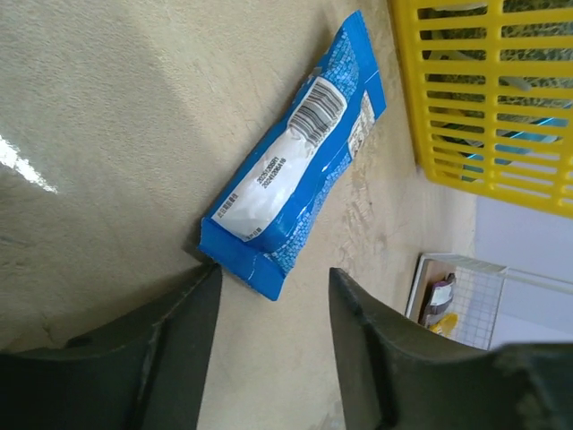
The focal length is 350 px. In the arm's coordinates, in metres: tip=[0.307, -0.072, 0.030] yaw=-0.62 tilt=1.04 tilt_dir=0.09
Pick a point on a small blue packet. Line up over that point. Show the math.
Small blue packet: at (255, 228)
Spot straight below the gripper: (249, 267)
Error right in the picture ~ -0.001 m
Error up in the picture ~ 0.019 m
Picture right, in the arm's axes = (cos(yaw), sin(yaw)) = (cos(-0.62), sin(-0.62)) = (0.814, -0.581)
Picture up, in the arm's axes = (-sin(yaw), cos(yaw)) = (0.581, 0.814)
Move = error right * picture right + error up * picture up = -0.001 * (0.814, -0.581) + 0.019 * (0.581, 0.814) = (0.010, 0.016) m
Goal = tip + move = (0.307, -0.072) + (0.010, 0.016) = (0.317, -0.056) m
Length of the move = sqrt(0.010**2 + 0.016**2) = 0.019 m
Lined up before the move (within 0.02 m)? 0.019 < 0.02, so yes
